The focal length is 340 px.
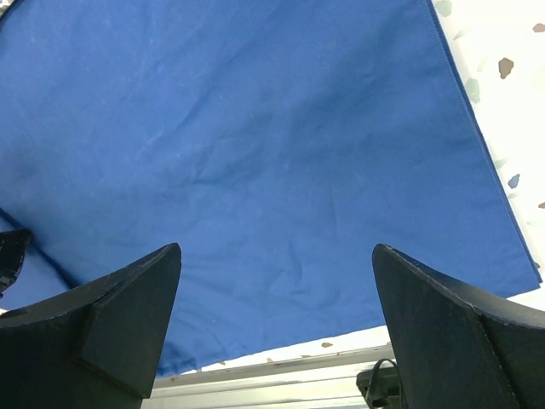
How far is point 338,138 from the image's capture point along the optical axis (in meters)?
0.253

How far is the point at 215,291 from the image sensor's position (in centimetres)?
36.2

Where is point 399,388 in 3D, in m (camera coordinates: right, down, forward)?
(0.123, 0.183, 0.339)

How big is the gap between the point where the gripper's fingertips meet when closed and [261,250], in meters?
0.172

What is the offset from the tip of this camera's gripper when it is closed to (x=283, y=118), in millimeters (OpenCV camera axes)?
(5, -88, 108)

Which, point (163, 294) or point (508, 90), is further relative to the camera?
point (508, 90)

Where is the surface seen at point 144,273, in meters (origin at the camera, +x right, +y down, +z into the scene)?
(-0.044, 0.021, 0.108)

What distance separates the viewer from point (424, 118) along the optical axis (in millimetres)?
230

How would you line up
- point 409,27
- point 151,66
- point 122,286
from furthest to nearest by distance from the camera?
point 151,66 > point 409,27 > point 122,286

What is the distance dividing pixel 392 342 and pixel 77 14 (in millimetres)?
330

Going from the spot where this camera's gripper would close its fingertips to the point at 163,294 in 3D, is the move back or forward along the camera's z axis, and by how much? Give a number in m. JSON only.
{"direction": "back", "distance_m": 0.024}

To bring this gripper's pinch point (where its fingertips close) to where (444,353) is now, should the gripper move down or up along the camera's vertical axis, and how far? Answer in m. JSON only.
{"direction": "down", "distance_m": 0.019}

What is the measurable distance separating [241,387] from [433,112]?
386mm

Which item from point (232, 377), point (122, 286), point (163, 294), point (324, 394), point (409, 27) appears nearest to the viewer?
point (122, 286)

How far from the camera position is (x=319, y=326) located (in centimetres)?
33.7

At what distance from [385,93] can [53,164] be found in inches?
13.16

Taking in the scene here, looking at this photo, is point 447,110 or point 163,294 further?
point 447,110

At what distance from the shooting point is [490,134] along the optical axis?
0.229 m

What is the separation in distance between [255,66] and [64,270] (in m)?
0.363

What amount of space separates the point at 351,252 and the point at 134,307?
220 mm

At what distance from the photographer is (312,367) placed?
0.373 m

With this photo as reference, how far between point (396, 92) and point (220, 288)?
25.2 centimetres

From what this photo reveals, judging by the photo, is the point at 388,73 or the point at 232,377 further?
the point at 232,377

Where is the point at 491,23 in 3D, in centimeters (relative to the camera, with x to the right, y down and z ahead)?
(13.1, -11.5, 20.3)

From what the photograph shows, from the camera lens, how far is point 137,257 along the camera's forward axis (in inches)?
14.74

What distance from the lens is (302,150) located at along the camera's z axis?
10.45 inches

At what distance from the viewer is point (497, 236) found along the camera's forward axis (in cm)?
24.8
